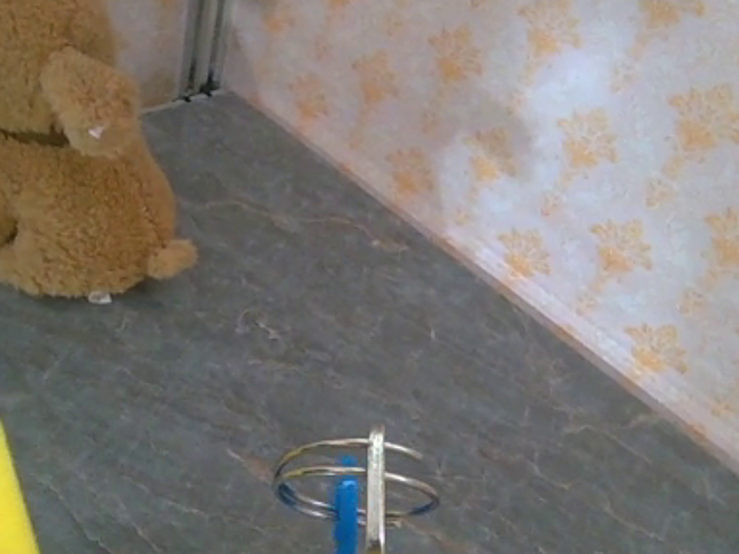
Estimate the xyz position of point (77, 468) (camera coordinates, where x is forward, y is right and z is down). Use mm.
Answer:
(457, -179, 118)

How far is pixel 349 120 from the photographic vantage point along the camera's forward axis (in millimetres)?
779

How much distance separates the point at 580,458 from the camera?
1.881ft

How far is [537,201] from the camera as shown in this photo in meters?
0.671

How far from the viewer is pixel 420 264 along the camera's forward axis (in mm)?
704

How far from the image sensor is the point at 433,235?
742 millimetres

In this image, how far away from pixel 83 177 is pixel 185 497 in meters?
0.223

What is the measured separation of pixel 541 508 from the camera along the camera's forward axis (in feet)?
1.732

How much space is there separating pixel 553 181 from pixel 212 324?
0.313 meters

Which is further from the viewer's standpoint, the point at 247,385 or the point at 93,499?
the point at 247,385

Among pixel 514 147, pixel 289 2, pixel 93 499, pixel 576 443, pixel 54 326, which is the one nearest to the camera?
pixel 93 499

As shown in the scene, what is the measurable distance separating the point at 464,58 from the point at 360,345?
0.888 ft

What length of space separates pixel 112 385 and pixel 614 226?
0.416m

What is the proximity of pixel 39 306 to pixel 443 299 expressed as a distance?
331mm

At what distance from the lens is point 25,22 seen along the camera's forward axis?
442 millimetres

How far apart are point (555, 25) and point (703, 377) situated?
31.5 cm

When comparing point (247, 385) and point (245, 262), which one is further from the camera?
point (245, 262)

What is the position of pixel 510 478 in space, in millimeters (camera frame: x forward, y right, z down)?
(542, 103, 147)

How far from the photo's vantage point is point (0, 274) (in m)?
0.543

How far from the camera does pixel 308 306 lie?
619 mm

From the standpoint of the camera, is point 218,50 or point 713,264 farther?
point 218,50

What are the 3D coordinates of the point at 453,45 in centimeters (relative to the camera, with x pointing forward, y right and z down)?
(67.2, 7.4, -20.3)

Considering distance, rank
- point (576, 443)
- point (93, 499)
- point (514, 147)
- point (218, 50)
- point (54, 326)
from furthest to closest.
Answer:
1. point (218, 50)
2. point (514, 147)
3. point (576, 443)
4. point (54, 326)
5. point (93, 499)
